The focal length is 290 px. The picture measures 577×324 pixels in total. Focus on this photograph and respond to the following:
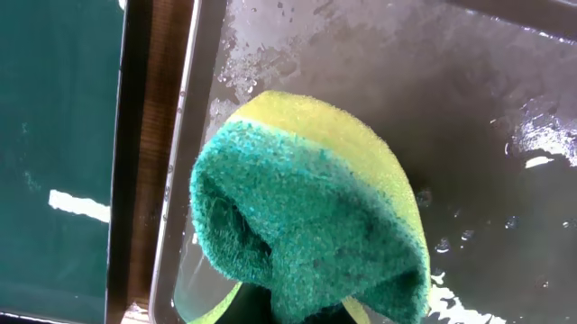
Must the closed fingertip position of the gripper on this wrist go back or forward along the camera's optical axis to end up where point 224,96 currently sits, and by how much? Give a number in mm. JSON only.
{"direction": "forward", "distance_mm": 83}

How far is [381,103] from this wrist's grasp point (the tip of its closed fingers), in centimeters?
12.4

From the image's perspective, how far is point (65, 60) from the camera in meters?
0.17

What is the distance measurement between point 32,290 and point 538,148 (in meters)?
0.37

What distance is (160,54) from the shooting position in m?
0.17

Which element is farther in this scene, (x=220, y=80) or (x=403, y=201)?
(x=220, y=80)

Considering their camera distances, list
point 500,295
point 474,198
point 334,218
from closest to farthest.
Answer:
point 334,218 < point 474,198 < point 500,295

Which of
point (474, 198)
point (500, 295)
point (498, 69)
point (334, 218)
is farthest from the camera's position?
point (500, 295)

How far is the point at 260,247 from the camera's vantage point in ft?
0.24

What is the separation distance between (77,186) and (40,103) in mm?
56

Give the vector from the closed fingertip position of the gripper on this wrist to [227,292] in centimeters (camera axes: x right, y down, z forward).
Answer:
(-4.5, 6.4, 12.5)

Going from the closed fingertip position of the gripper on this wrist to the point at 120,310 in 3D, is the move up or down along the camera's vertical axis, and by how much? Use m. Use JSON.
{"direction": "down", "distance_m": 0.076}

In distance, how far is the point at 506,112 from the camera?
18.1 cm

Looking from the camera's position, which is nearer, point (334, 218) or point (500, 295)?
point (334, 218)

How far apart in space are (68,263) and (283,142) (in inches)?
9.15

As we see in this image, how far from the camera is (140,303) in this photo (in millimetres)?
225

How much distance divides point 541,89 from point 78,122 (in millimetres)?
287

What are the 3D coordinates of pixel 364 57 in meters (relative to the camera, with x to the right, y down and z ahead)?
(0.045, -0.062, 0.172)

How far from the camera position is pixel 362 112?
0.18 meters

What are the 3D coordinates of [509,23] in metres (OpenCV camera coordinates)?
(0.127, -0.080, 0.166)

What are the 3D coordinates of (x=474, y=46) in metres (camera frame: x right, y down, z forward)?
(0.109, -0.069, 0.170)

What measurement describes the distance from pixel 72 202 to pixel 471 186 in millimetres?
270

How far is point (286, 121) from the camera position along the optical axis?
6.5 centimetres

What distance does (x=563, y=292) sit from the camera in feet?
0.72

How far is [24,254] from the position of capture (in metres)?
0.21

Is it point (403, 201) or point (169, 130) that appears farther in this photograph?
point (169, 130)

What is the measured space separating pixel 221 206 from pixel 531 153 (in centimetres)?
21.1
